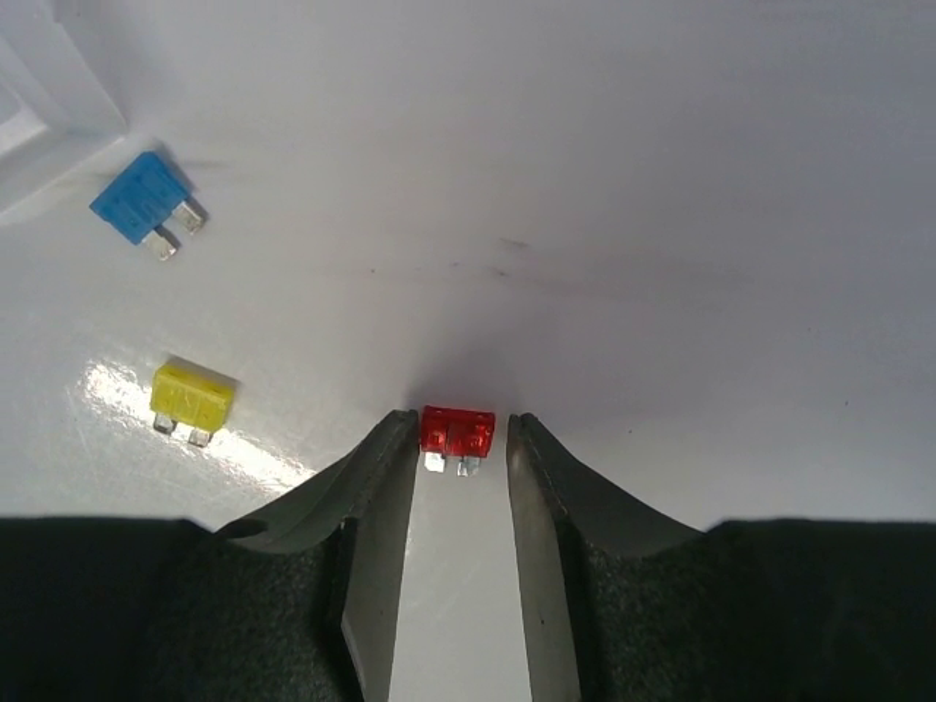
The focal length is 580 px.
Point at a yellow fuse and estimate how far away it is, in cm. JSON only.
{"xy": [190, 398], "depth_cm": 14.5}
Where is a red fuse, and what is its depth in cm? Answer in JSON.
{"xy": [454, 435], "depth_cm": 14.7}
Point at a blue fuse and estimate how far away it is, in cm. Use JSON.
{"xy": [144, 196], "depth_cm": 12.8}
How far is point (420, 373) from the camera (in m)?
0.146
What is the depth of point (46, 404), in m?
0.147
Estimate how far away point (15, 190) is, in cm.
12.9
